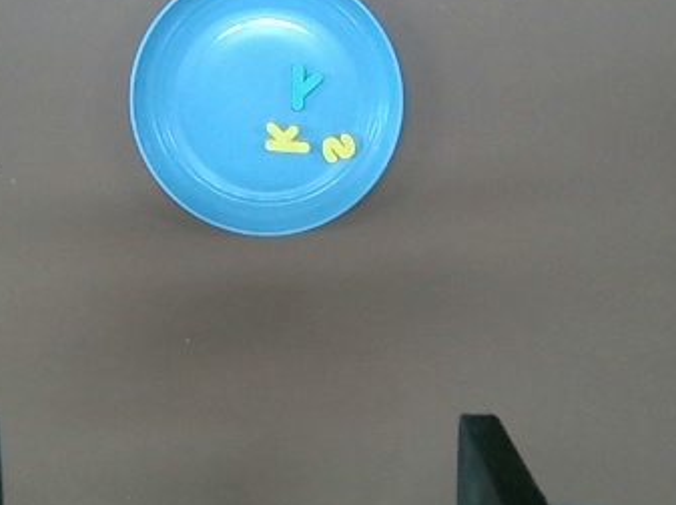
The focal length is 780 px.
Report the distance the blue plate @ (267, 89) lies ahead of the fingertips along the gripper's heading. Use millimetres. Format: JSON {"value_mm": 420}
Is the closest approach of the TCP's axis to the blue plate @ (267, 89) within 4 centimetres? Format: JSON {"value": false}
